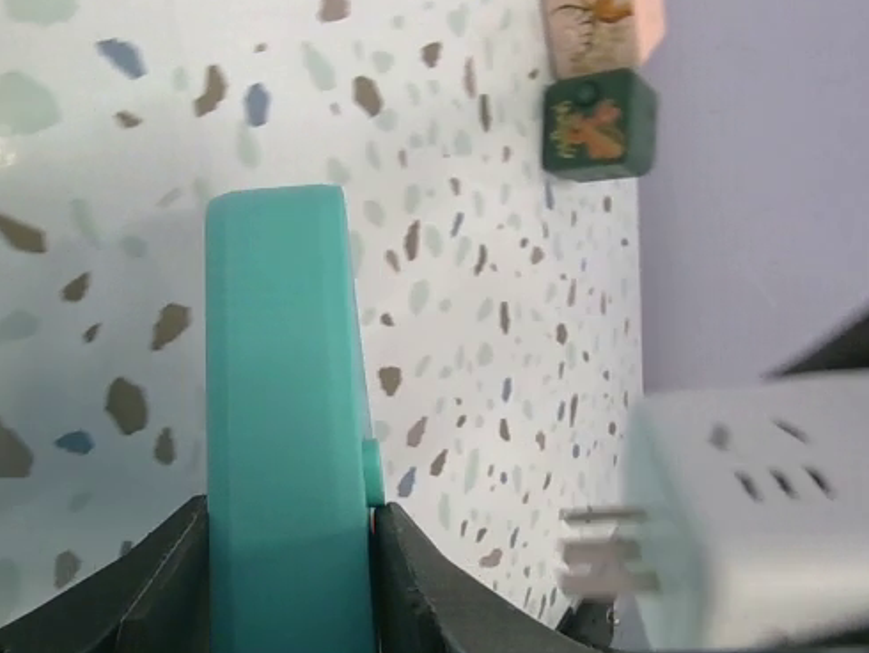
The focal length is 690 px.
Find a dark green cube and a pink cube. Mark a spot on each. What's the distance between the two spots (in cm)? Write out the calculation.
Dark green cube: pixel (600, 118), depth: about 42.2 cm
Pink cube: pixel (603, 15), depth: about 41.6 cm
Offset in the image plane: about 6.0 cm
Depth offset = 42.2 - 41.6 = 0.6 cm
Straight-line distance = sqrt(offset in the image plane^2 + depth offset^2) = sqrt(6.0^2 + 0.6^2) = 6.0 cm
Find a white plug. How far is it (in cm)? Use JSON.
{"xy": [751, 542], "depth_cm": 12.8}
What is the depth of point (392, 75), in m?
0.315
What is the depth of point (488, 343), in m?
0.413
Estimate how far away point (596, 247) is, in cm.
55.2
